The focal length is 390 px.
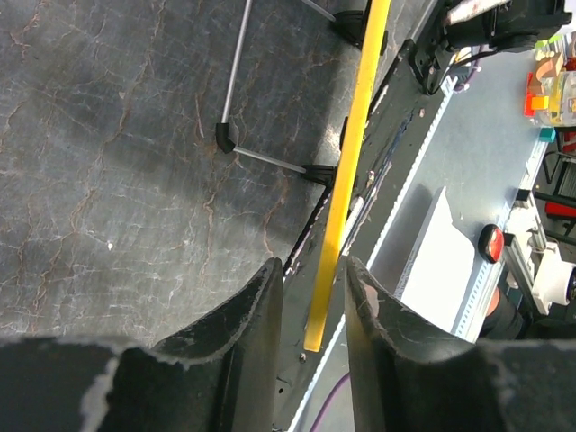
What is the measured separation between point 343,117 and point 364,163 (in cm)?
6.7

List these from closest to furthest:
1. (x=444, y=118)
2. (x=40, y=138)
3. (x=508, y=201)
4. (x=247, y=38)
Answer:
(x=40, y=138)
(x=247, y=38)
(x=444, y=118)
(x=508, y=201)

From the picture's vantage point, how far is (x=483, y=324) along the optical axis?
2.696 feet

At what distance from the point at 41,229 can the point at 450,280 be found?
0.555 meters

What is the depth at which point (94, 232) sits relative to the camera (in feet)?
0.915

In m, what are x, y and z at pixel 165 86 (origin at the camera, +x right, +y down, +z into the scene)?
(-0.090, -0.095, 0.295)

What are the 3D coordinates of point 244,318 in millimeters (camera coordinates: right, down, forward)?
(-10, 23, 90)

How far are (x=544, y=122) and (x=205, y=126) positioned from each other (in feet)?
2.702

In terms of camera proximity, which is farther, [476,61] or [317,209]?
[476,61]

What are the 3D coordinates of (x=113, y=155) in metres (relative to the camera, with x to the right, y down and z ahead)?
(-0.120, -0.042, 0.279)

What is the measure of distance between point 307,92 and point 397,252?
0.265 meters

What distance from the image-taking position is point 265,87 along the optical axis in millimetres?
351

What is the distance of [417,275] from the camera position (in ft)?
1.699

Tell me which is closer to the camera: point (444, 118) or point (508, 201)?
point (444, 118)

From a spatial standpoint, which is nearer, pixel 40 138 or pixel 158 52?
pixel 40 138

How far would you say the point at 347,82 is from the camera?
1.371ft

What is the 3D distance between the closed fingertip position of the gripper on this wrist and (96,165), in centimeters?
19.4

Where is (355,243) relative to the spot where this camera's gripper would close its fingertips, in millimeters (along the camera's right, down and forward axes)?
(73, 14, 319)

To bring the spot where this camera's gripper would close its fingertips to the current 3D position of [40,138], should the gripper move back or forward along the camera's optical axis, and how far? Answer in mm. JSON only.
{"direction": "forward", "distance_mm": 102}

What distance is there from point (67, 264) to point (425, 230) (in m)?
0.415

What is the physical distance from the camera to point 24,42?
0.782 feet

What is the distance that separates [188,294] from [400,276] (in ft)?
1.071

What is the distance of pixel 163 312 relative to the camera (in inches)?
12.69

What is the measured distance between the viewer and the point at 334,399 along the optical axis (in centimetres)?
49.0

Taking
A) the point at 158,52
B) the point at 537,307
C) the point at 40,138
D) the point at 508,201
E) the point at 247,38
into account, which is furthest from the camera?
the point at 537,307

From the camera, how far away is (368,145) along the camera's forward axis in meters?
0.459

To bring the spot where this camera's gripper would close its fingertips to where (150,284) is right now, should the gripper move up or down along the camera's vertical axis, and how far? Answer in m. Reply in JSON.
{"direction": "down", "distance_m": 0.035}
